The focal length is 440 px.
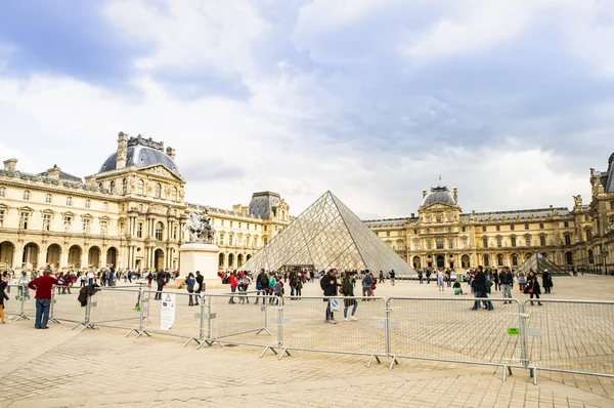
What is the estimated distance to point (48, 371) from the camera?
578cm

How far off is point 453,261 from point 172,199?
49364 millimetres

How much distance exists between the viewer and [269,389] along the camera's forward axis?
16.3 feet

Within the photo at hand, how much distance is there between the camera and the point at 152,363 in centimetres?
625

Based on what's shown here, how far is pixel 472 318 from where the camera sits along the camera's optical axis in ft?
21.0

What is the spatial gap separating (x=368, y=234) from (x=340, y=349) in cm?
3317

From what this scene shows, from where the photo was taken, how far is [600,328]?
5.25 metres

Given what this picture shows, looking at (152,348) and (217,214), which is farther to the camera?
(217,214)

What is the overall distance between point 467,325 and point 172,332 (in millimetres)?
5353

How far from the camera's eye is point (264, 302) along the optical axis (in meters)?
7.96

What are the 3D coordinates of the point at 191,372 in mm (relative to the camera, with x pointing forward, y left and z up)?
(5699, 1495, -2186)

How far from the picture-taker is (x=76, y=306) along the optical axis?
11.0m

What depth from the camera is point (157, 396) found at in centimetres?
470

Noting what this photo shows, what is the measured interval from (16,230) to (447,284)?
128 feet

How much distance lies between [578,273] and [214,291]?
55537 millimetres

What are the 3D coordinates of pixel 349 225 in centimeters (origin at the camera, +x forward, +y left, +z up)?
(3681, -356, -176)

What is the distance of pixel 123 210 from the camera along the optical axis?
171 feet

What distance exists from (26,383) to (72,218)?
47.3 meters

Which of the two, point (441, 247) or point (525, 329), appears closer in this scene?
point (525, 329)

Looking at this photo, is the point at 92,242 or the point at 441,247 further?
the point at 441,247

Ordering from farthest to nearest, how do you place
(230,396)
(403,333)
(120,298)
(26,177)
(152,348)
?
(26,177), (120,298), (152,348), (403,333), (230,396)

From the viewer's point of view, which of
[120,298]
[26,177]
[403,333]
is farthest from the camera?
[26,177]

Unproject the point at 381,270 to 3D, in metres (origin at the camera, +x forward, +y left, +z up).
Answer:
(33.59, -5.68, -5.05)
